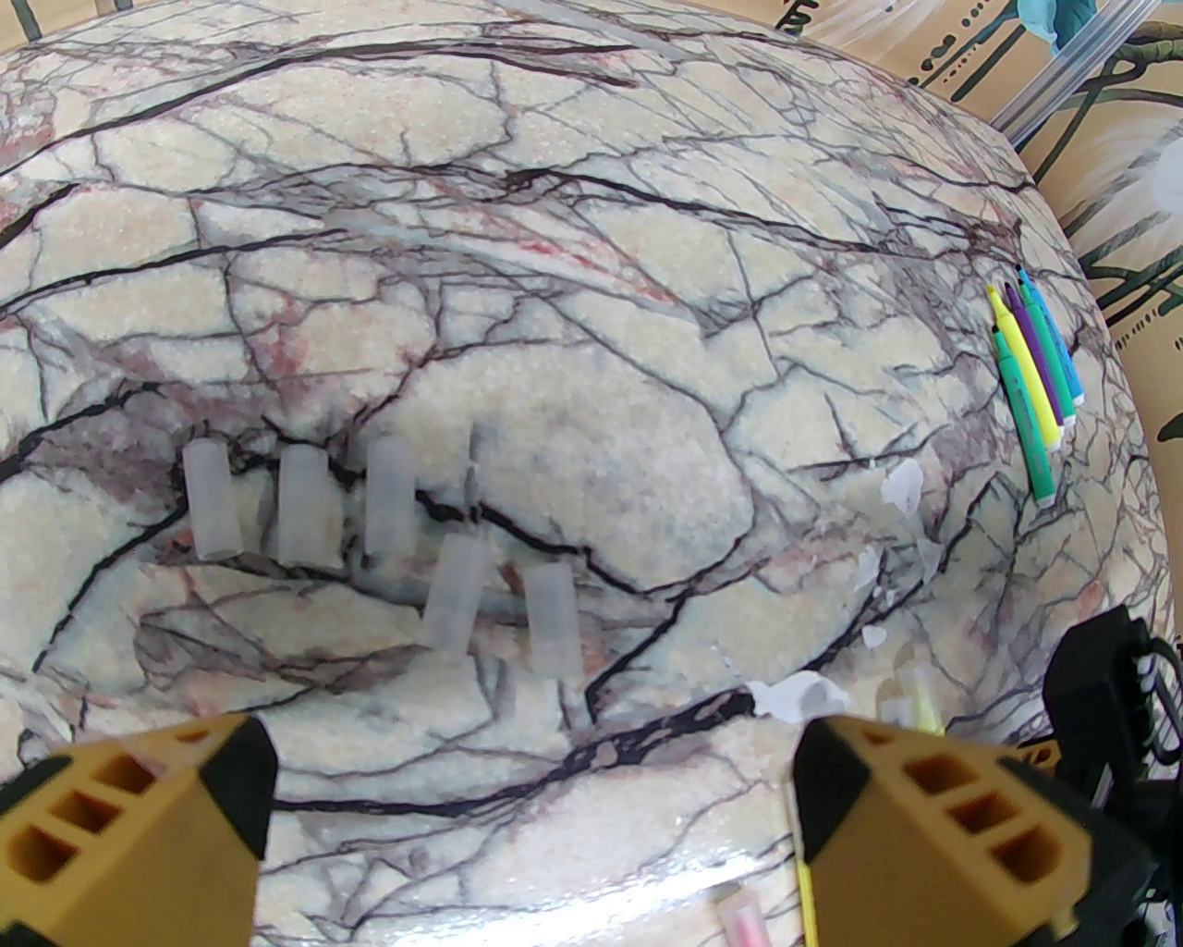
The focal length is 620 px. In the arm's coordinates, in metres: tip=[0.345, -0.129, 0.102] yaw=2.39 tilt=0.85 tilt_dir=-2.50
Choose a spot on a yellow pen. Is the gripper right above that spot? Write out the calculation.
Yellow pen: at (1004, 317)
Spot straight below the gripper: (445, 708)
Gap right in the picture ≈ 0.356 m
Gap up in the picture ≈ 0.204 m
Picture right, in the arm's axes = (cos(yaw), sin(yaw)) = (cos(2.39), sin(2.39)) = (-0.731, 0.683)
Picture up, in the arm's axes = (-sin(yaw), cos(yaw)) = (-0.683, -0.731)
Move = gap right × picture right + gap up × picture up = 0.356 × (-0.731, 0.683) + 0.204 × (-0.683, -0.731) = (-0.400, 0.094) m
New position = tip + move = (0.345, -0.129) + (-0.400, 0.094) = (-0.055, -0.035) m
Length of the move = √((-0.400)² + 0.094²) = 0.411 m
Lined up (within 0.02 m)? 0.411 ≥ 0.02, so no
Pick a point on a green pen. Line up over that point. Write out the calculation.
Green pen: at (1012, 379)
Spot straight below the gripper: (445, 708)
Gap right in the picture ≈ 0.338 m
Gap up in the picture ≈ 0.155 m
Picture right, in the arm's axes = (cos(yaw), sin(yaw)) = (cos(2.39), sin(2.39)) = (-0.731, 0.683)
Picture up, in the arm's axes = (-sin(yaw), cos(yaw)) = (-0.683, -0.731)
Move = gap right × picture right + gap up × picture up = 0.338 × (-0.731, 0.683) + 0.155 × (-0.683, -0.731) = (-0.353, 0.118) m
New position = tip + move = (0.345, -0.129) + (-0.353, 0.118) = (-0.008, -0.011) m
Length of the move = √((-0.353)² + 0.118²) = 0.372 m
Lined up to begin with (within 0.02 m)? 0.372 ≥ 0.02, so no
